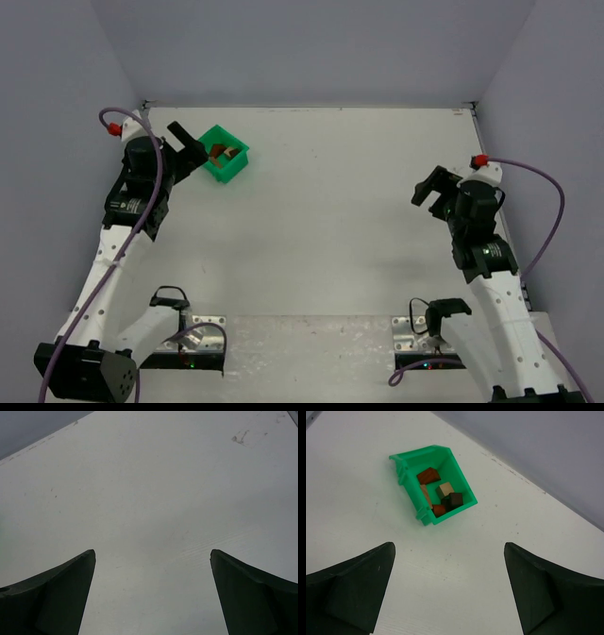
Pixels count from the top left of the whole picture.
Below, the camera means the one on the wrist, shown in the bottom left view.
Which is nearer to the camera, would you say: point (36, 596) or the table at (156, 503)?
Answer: Point (36, 596), by the look of it.
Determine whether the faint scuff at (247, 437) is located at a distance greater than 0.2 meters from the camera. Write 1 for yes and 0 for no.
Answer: 1
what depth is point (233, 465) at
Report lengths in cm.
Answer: Roughly 36.0 centimeters from the viewpoint.
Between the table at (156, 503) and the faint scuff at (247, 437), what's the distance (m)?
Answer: Around 0.217 meters, point to point.
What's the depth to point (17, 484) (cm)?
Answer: 53.0 centimeters or so.
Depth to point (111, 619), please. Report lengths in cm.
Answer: It's roughly 35.0 centimeters from the lens.
